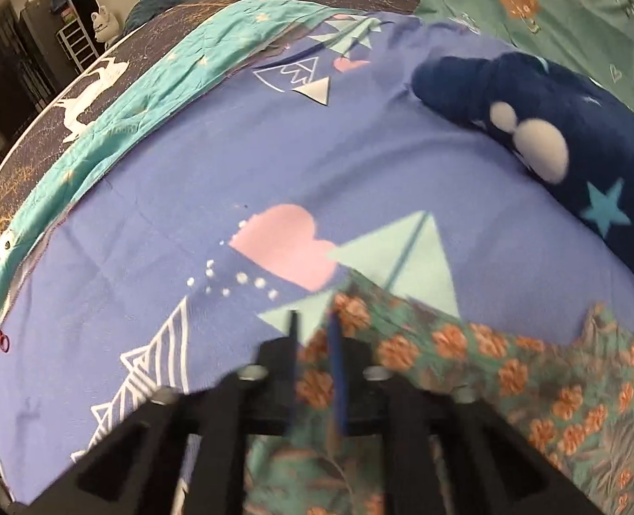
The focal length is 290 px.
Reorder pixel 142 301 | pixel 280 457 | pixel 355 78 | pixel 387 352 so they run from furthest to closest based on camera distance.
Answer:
pixel 355 78
pixel 142 301
pixel 387 352
pixel 280 457

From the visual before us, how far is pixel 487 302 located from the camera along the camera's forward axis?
0.139 metres

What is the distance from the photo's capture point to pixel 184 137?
281mm

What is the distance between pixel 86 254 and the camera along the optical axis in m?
0.218

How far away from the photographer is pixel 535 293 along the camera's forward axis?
0.446ft

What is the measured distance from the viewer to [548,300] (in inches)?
5.20

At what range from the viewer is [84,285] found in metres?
0.202

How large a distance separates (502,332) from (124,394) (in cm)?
22.5

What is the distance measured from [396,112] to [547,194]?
0.166 m

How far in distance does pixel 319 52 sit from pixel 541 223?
1.207ft

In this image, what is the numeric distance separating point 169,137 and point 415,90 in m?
0.288

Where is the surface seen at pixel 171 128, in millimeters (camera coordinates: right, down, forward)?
(-178, -157, 291)

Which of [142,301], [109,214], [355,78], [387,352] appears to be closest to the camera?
[387,352]

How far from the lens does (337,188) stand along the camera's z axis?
0.193 metres

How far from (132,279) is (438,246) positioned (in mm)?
231

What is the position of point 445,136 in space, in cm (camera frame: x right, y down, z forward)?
(11.5, -10.6, 21.9)

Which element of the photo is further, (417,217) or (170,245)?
(170,245)

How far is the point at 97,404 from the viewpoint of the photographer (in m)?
0.148

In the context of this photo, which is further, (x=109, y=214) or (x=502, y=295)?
(x=109, y=214)

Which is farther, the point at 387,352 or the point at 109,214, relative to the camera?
the point at 109,214

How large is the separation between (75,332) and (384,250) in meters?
0.265

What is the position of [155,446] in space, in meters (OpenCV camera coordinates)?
(-0.038, 0.046, 0.049)

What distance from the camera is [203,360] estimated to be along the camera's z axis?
14.7cm
